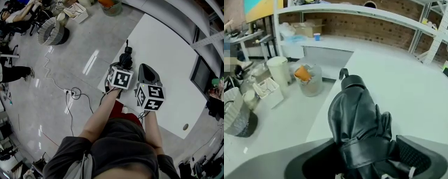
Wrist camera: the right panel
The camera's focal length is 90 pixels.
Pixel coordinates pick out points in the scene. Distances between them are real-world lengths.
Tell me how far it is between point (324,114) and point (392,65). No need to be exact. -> 29 cm
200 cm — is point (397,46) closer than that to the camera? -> Yep
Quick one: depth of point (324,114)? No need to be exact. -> 15 cm
